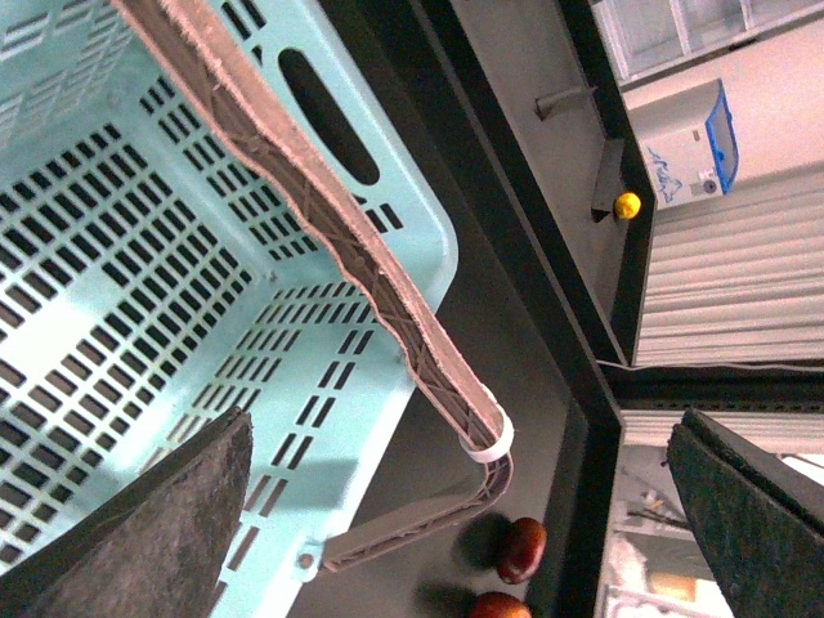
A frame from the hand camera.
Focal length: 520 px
claw tip to the basket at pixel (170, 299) distance ... 377 millimeters
